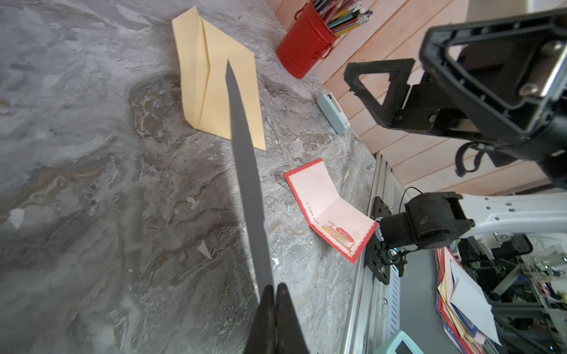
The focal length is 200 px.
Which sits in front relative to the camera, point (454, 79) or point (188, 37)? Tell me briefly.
Point (454, 79) is nearer the lens.
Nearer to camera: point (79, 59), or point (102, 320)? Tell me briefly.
The nearer one is point (102, 320).
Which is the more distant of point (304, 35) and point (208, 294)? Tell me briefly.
point (304, 35)
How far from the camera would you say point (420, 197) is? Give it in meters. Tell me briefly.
0.372 m.
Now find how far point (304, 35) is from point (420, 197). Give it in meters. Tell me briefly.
About 0.379 m apart.
